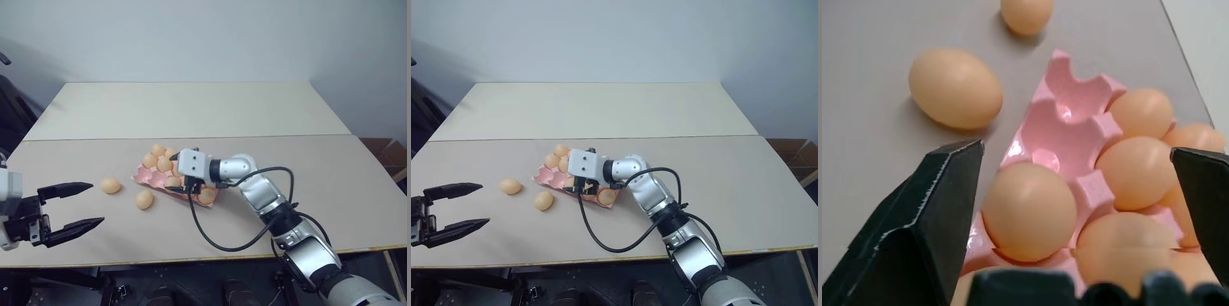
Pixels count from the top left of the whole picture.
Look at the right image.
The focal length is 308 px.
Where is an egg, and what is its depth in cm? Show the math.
Pixel: (1029, 211)
Endpoints: (1008, 256), (1050, 171)
Span in the image = sqrt((1050 - 1008)^2 + (256 - 171)^2) = 95 px
Physical span ≈ 3.9 cm
Depth = focal length * physical span / span in the image = 308 * 3.9 / 95 = 12.6 cm
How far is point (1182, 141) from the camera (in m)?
0.204
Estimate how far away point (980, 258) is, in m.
0.117
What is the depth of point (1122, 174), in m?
0.162
